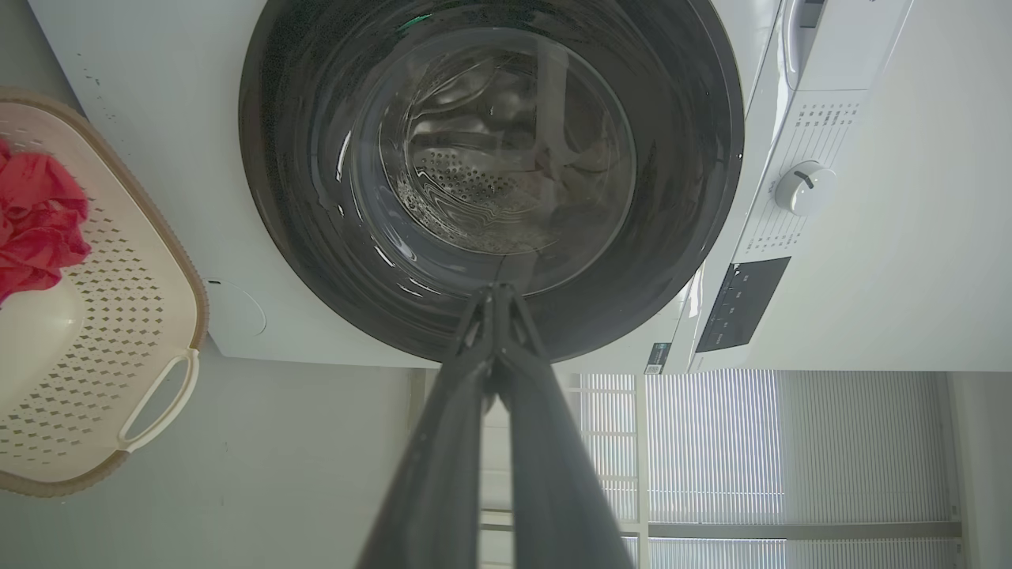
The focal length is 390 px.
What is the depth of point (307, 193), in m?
0.418
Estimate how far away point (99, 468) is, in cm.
32.4
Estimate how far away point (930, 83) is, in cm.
36.4
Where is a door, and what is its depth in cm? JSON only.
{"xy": [300, 235], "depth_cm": 43.8}
